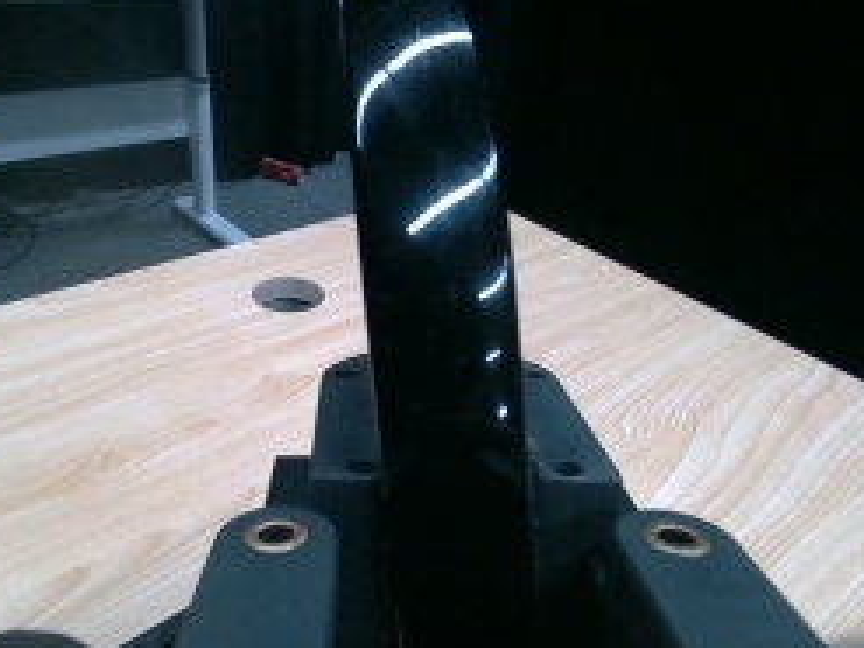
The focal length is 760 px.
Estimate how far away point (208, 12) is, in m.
2.075
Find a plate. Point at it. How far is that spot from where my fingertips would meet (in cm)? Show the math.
Where the fingertips would meet: pixel (426, 419), depth ~ 11.2 cm
Plate: pixel (438, 306), depth ~ 6.9 cm
Ahead = object depth - fingertip depth = 6.9 - 11.2 = -4.3 cm
Right of the fingertips ~ -0.3 cm
Down from the fingertips ~ -1.3 cm
Distance = sqrt(ahead**2 + right**2 + down**2) = sqrt((-4.3)**2 + (-0.3)**2 + (-1.3)**2) = 4.5 cm
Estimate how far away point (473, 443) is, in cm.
7.0
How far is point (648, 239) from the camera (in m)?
0.808
